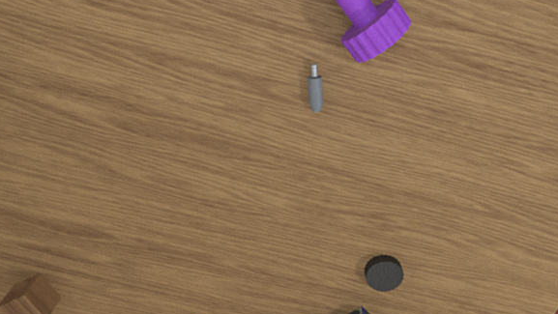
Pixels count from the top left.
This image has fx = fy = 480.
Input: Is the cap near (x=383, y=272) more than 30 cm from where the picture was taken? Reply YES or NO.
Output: YES.
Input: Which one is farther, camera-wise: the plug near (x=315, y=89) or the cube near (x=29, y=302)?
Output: cube
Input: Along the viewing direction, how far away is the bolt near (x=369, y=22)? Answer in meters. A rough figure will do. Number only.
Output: 0.34
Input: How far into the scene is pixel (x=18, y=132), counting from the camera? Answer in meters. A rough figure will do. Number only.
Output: 0.42
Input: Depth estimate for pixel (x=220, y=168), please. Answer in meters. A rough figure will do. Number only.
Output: 0.43
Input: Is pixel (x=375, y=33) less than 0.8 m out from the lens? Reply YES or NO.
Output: YES.
